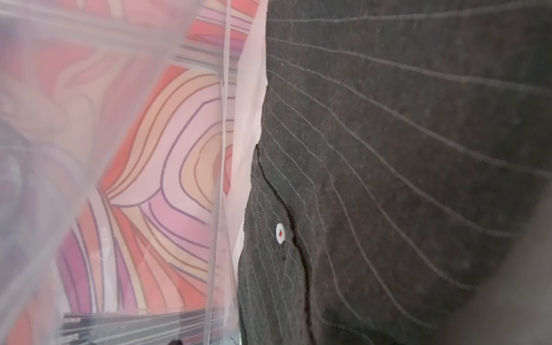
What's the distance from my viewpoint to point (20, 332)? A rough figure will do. 43 cm or so.
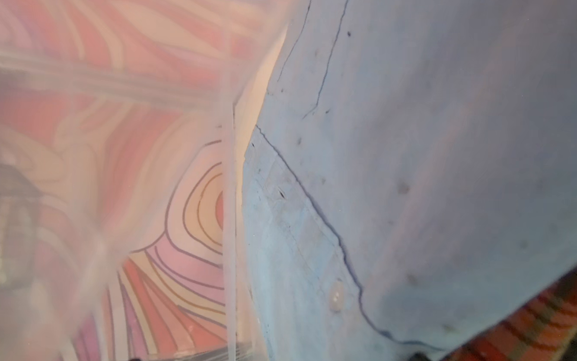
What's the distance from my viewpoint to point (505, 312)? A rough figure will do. 9 cm or so.
